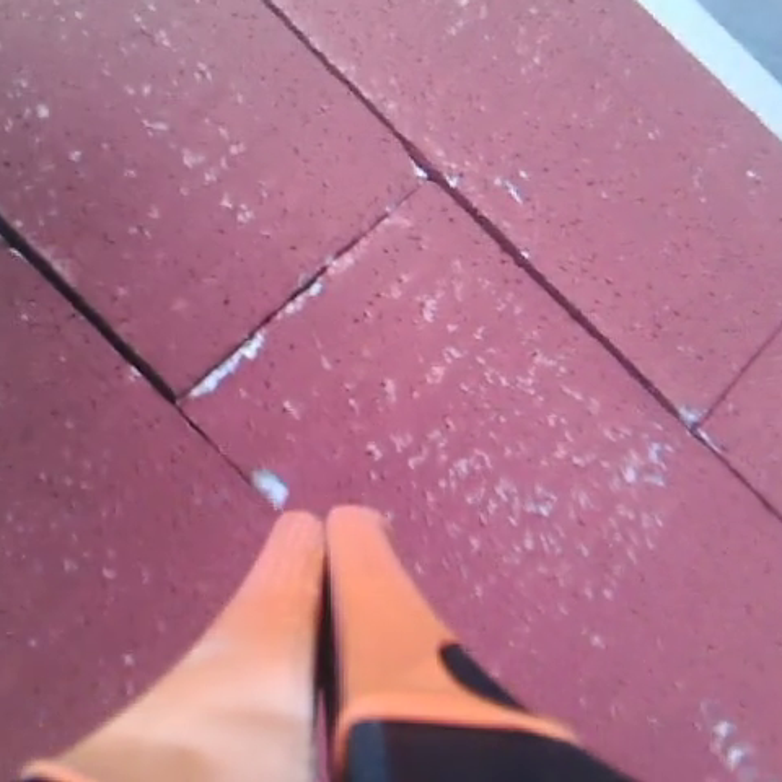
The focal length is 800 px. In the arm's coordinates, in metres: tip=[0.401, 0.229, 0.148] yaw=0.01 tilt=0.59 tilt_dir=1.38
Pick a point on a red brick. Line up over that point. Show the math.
Red brick: pixel (608, 569)
Going straight down, the gripper lands at: (268, 552)
Offset right in the image ≈ 0.107 m
Offset up in the image ≈ -0.003 m
Image right, in the arm's axes = (cos(yaw), sin(yaw)) = (cos(0.01), sin(0.01)) = (1.000, 0.010)
Image up, in the arm's axes = (-sin(yaw), cos(yaw)) = (-0.010, 1.000)
Move = offset right * image right + offset up * image up = 0.107 * (1.000, 0.010) + (-0.003) * (-0.010, 1.000) = (0.107, -0.002) m
Goal = tip + move = (0.401, 0.229) + (0.107, -0.002) = (0.508, 0.227) m
Distance to move = sqrt(0.107^2 + (-0.002)^2) = 0.107 m
Lined up already (within 0.02 m)? 0.107 >= 0.02, so no
